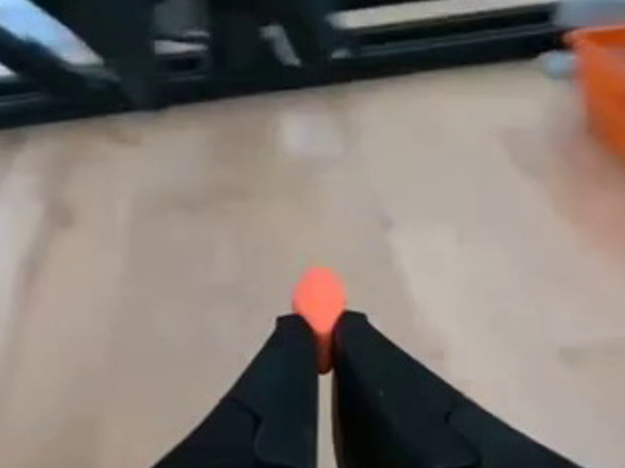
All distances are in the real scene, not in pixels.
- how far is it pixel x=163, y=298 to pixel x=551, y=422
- 7.1 inches
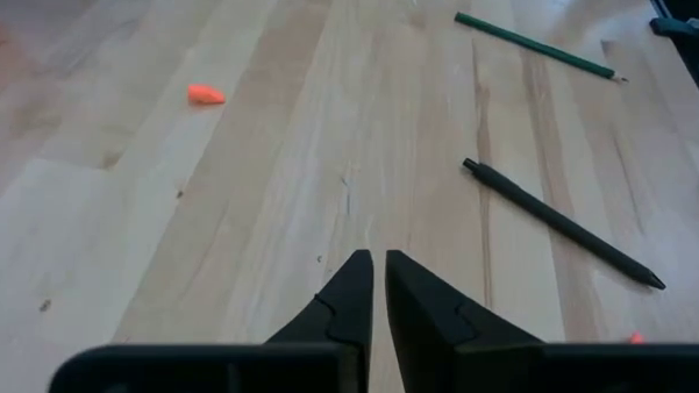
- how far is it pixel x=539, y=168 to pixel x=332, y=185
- 6.2 inches
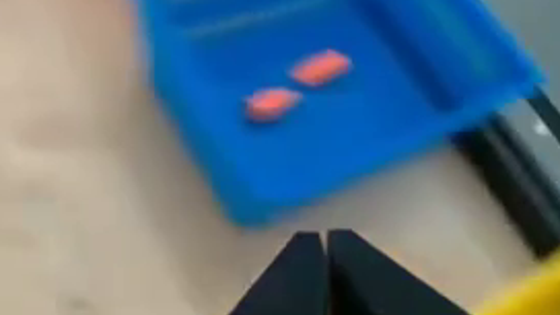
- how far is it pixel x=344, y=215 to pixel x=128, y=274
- 3.9 inches
